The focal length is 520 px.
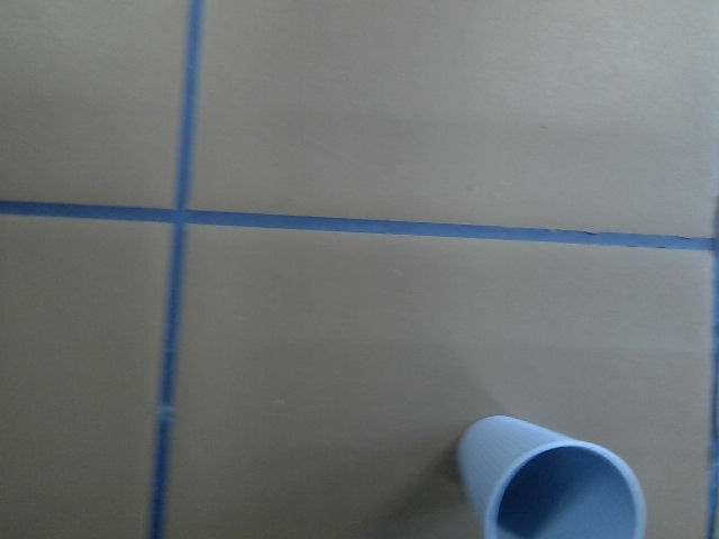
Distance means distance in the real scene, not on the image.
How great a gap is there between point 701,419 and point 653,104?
0.787ft

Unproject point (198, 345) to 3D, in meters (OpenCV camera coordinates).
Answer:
(-0.111, 0.050, 0.360)

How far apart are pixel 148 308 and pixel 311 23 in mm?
234

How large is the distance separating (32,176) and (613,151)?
0.418m

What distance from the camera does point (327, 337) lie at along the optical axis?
0.368m

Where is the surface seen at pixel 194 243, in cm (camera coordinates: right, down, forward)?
(-11.5, -2.0, 36.3)

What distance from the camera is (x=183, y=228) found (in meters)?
0.363

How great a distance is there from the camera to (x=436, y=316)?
375 mm

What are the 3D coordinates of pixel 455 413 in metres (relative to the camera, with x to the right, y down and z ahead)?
(0.068, 0.101, 0.373)

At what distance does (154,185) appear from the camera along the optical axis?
1.190 ft

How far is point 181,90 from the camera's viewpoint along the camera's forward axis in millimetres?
368

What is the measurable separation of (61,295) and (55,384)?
0.060 m

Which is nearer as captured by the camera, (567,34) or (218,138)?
(218,138)

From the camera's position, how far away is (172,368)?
0.358m

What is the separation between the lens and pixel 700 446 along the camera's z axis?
0.387m

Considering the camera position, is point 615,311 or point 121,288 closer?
point 121,288

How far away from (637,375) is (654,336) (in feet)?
0.105

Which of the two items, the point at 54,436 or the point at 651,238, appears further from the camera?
the point at 651,238

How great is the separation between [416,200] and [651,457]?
0.256 meters

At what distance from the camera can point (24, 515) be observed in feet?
1.131

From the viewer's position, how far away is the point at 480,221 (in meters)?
0.382
